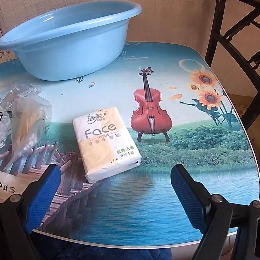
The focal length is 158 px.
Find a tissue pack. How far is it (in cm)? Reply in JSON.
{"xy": [106, 142], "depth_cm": 13.3}
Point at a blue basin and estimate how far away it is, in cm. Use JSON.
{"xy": [69, 40], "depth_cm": 16.4}
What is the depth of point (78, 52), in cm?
18.7
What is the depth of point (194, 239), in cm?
9.0
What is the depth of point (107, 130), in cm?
14.2
